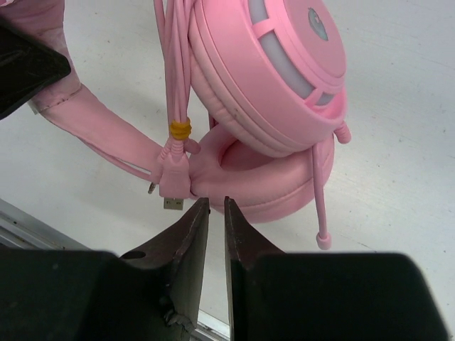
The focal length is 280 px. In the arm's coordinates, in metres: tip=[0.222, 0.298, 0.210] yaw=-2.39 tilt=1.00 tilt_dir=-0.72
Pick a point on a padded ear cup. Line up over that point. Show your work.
Padded ear cup: at (271, 190)
Where the gripper would land: (224, 205)
Error right in the image ≈ 0.030 m
Error up in the image ≈ 0.009 m
Image right, in the arm's axes = (cos(yaw), sin(yaw)) = (cos(-2.39), sin(-2.39)) = (-0.731, -0.683)
Image up, in the arm's axes = (-sin(yaw), cos(yaw)) = (0.683, -0.731)
Move = error right * image right + error up * image up = 0.030 * (-0.731, -0.683) + 0.009 * (0.683, -0.731) = (-0.016, -0.027) m
Goal = tip + move = (0.222, 0.298) + (-0.016, -0.027) = (0.206, 0.271) m
Length of the move = sqrt((-0.016)^2 + (-0.027)^2) = 0.031 m
Lined up before moving (within 0.02 m)? 0.031 >= 0.02, so no
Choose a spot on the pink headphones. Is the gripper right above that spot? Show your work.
Pink headphones: at (263, 62)
Where the gripper would land: (224, 205)
Error right in the image ≈ 0.027 m
Error up in the image ≈ 0.057 m
Image right, in the arm's axes = (cos(yaw), sin(yaw)) = (cos(-2.39), sin(-2.39)) = (-0.731, -0.683)
Image up, in the arm's axes = (-sin(yaw), cos(yaw)) = (0.683, -0.731)
Move = error right * image right + error up * image up = 0.027 * (-0.731, -0.683) + 0.057 * (0.683, -0.731) = (0.019, -0.060) m
Goal = tip + move = (0.222, 0.298) + (0.019, -0.060) = (0.241, 0.238) m
Length of the move = sqrt(0.019^2 + (-0.060)^2) = 0.063 m
Lined up (within 0.02 m)? 0.063 >= 0.02, so no
